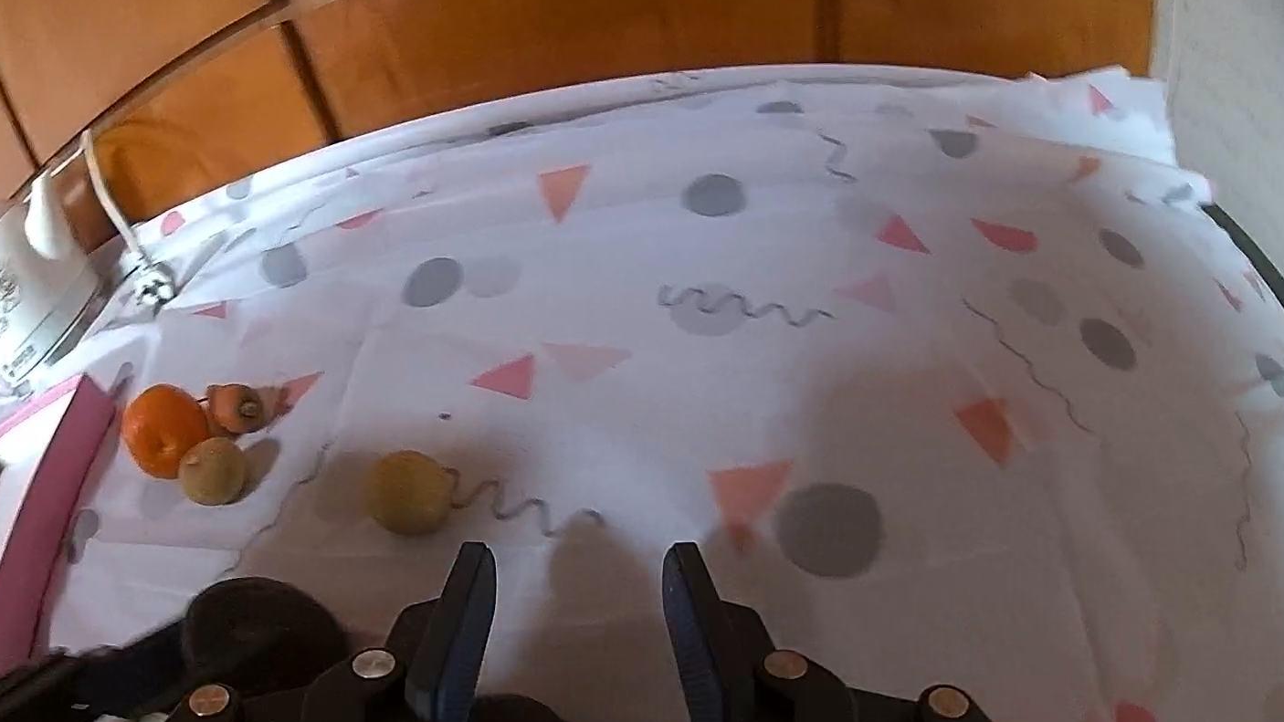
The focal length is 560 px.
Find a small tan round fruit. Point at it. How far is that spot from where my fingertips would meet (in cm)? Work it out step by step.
Where the fingertips would meet: at (581, 562), depth ~ 12.9 cm
Small tan round fruit: at (409, 493), depth ~ 15.6 cm
Forward = object depth - fingertip depth = 15.6 - 12.9 = 2.7 cm
Right of the fingertips ~ -4.9 cm
Down from the fingertips ~ -1.2 cm
Straight-line distance = sqrt(forward**2 + right**2 + down**2) = sqrt(2.7**2 + (-4.9)**2 + (-1.2)**2) = 5.7 cm
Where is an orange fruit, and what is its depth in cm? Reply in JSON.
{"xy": [166, 423], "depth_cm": 18.4}
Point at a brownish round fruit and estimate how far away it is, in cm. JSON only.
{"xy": [236, 406], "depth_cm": 20.2}
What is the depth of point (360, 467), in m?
0.188
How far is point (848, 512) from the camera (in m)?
0.139
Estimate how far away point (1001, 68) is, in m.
0.291
